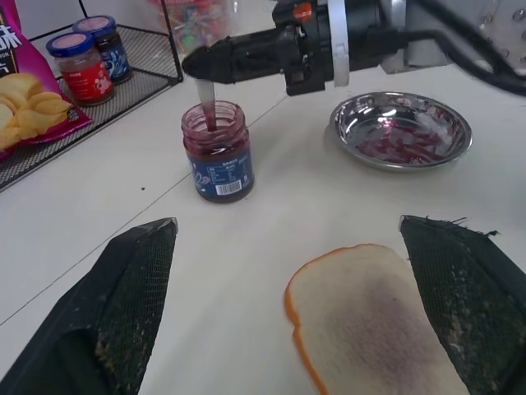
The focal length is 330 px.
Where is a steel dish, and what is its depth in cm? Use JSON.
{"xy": [402, 128], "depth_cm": 36.3}
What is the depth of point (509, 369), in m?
0.062
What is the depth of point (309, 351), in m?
0.205
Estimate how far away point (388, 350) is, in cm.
20.4
